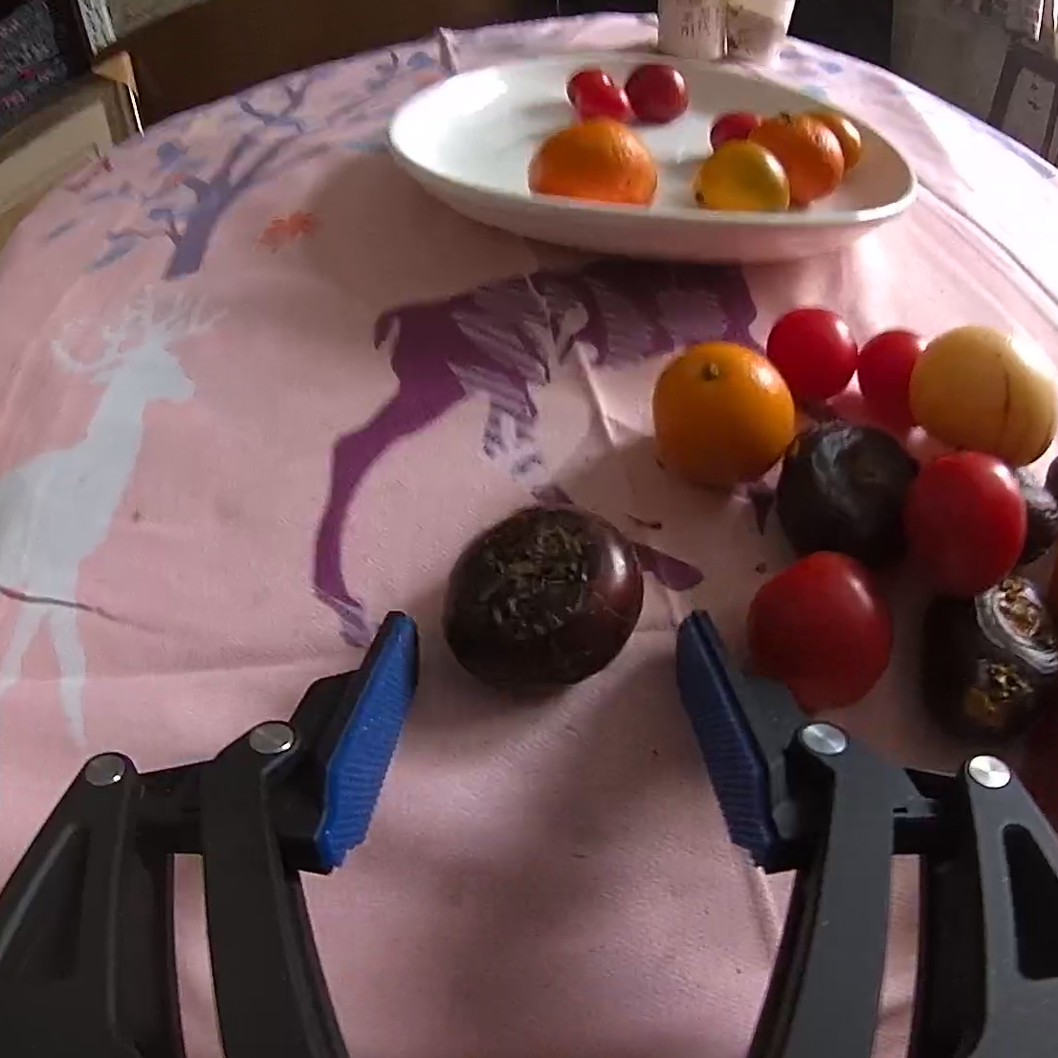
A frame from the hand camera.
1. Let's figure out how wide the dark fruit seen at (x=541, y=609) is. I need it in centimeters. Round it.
4 centimeters
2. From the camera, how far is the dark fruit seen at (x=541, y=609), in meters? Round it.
0.11 meters
